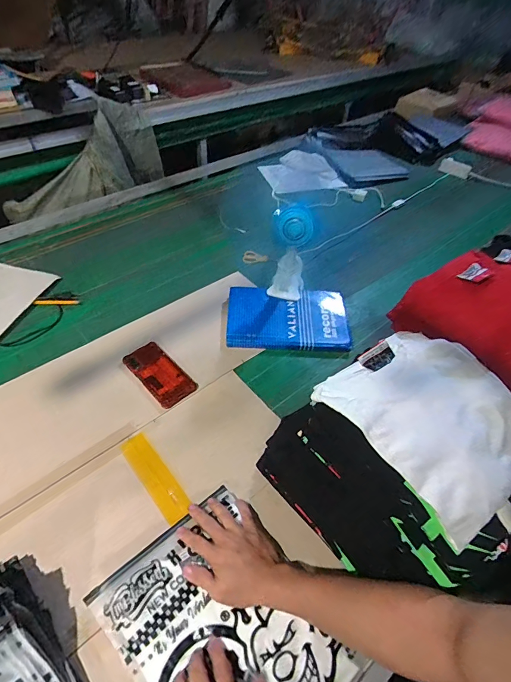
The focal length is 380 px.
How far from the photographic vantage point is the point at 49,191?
64.15 inches

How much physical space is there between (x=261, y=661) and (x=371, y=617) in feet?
0.558

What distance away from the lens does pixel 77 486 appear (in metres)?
0.651

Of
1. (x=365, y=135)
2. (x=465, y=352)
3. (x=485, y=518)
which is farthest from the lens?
(x=365, y=135)

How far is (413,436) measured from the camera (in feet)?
1.552

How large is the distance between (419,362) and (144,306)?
690 mm

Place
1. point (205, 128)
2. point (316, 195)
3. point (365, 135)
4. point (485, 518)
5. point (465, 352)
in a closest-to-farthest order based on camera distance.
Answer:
point (485, 518)
point (465, 352)
point (316, 195)
point (365, 135)
point (205, 128)

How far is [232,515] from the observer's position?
0.601m

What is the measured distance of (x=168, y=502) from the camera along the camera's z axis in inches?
24.57

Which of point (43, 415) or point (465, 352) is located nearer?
point (465, 352)

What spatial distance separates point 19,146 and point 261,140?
46.10 inches

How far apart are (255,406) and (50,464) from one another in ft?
1.263

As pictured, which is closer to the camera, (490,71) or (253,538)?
(253,538)

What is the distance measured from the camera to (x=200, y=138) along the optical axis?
6.413ft

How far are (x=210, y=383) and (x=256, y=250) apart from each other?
18.46 inches

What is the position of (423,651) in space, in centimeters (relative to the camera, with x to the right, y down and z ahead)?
(17.5, 32.5, 39.6)

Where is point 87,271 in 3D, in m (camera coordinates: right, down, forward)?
(-0.440, -0.182, 0.991)

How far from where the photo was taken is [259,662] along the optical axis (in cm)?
49.2

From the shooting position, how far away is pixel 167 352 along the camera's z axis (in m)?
0.846

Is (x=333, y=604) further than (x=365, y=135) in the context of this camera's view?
No

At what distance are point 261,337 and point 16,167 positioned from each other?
1.398m

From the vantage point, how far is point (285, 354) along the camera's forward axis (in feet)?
2.777

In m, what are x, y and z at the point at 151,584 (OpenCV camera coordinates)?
(-0.148, 0.346, 0.538)
